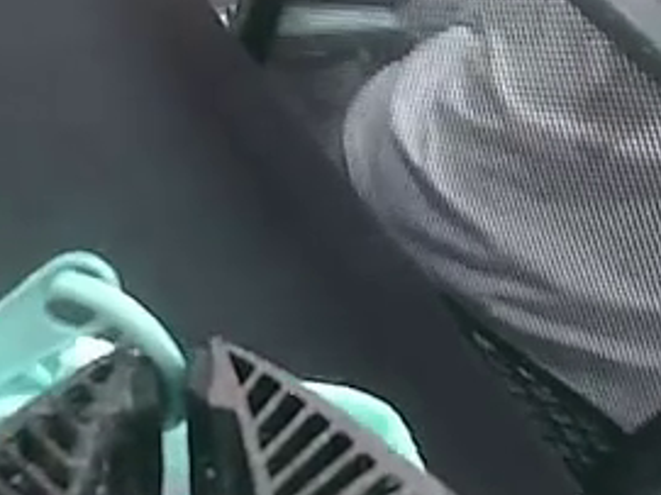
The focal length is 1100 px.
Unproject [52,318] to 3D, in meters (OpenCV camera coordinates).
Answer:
(-0.034, 0.009, 0.133)

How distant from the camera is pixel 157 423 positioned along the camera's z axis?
126mm

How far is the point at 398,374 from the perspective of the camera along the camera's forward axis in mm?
533

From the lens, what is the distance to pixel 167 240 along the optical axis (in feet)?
1.67

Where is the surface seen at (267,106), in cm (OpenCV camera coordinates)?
(-3.6, -8.0, 62.4)

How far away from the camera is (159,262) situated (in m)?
0.49

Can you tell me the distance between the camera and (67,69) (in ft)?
1.81

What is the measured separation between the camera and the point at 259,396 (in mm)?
126

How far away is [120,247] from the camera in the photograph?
488 mm

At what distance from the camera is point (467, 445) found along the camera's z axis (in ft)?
1.73

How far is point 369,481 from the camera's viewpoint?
4.19 inches

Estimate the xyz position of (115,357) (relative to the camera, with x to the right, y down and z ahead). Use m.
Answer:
(-0.026, 0.013, 0.131)
